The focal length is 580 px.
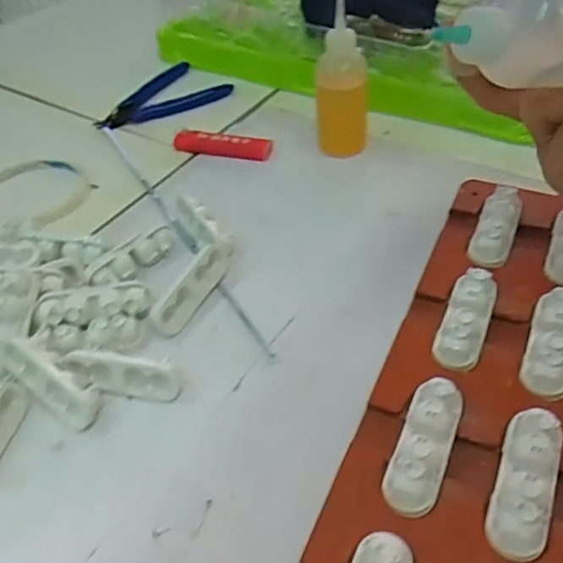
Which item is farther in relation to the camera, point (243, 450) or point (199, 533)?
point (243, 450)

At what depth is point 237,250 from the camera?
14.37 inches

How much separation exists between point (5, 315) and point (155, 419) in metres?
0.10

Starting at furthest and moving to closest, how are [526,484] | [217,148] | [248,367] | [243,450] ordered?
[217,148] → [248,367] → [243,450] → [526,484]

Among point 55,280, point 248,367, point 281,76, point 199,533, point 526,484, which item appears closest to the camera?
point 526,484

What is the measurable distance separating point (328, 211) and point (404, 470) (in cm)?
21.2

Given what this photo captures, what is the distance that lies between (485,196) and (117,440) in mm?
256

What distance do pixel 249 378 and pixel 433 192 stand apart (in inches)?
7.53

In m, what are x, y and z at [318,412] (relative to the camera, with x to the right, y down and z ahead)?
(0.018, 0.064, 0.283)

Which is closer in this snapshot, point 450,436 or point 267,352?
point 450,436

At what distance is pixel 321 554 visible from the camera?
21.7 cm

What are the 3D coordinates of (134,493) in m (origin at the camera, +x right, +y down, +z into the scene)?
(-0.066, 0.095, 0.259)

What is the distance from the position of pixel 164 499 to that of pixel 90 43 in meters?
0.54

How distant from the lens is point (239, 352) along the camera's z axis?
1.014 feet

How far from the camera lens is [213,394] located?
29.1cm

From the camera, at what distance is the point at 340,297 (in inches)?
13.38

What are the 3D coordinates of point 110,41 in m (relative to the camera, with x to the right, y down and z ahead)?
(-0.184, -0.257, 0.620)

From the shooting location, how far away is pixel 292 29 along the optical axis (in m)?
0.52

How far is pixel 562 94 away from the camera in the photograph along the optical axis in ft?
0.79

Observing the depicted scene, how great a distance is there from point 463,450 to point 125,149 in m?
0.35

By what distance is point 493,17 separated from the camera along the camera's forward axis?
0.697ft

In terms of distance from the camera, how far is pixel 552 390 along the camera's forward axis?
25.5 cm

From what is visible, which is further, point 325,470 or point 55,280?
point 55,280
